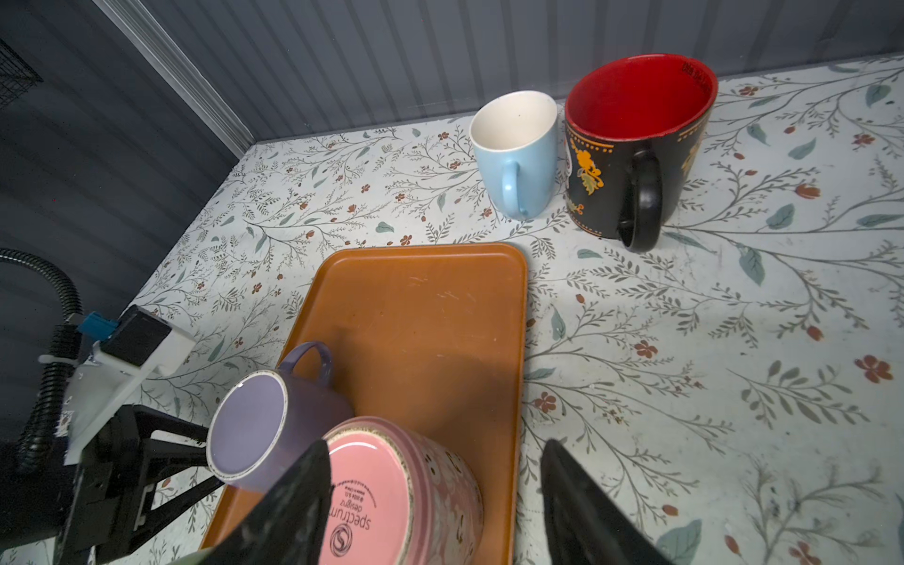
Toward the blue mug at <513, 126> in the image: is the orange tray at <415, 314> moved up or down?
Up.
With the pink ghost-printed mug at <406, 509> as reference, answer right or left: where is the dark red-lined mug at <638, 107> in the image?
Right.
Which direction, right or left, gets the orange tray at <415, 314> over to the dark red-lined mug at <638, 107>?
Right.
